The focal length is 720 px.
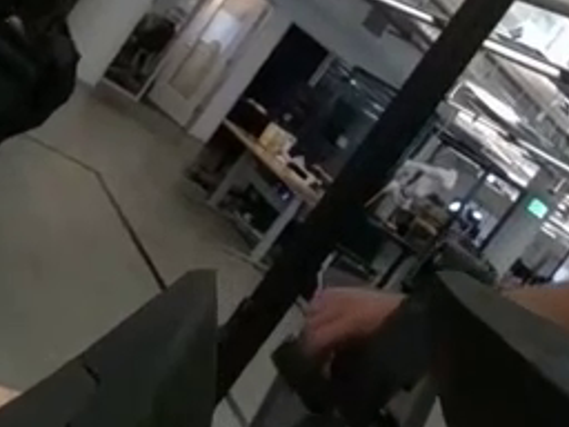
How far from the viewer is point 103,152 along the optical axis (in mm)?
5609

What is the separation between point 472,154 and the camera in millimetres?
5525

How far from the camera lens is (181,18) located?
224.93 inches

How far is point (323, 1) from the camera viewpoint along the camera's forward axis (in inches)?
223.90

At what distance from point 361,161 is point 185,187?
530.7cm

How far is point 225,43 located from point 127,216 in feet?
5.58

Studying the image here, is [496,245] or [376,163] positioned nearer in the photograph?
[376,163]

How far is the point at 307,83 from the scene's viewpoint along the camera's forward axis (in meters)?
5.63

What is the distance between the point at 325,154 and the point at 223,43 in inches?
47.94

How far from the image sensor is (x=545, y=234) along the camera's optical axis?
5.42 metres

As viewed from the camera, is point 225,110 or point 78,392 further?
point 225,110

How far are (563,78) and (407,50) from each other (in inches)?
48.55

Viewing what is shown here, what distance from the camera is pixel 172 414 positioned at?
0.258ft

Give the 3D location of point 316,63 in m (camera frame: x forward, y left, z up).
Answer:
(5.630, -0.249, 1.184)

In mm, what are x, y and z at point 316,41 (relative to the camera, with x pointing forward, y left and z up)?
(5666, -252, 1369)

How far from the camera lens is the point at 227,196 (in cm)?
593.2

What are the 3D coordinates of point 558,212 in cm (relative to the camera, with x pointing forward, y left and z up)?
(542.2, -204.2, 1.4)

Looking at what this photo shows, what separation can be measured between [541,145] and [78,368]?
567.0 centimetres

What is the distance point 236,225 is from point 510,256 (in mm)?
2171

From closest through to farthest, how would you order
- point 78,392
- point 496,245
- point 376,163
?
point 78,392 → point 376,163 → point 496,245

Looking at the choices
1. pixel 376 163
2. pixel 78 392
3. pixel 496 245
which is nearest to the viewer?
pixel 78 392

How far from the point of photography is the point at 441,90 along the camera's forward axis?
72.7cm
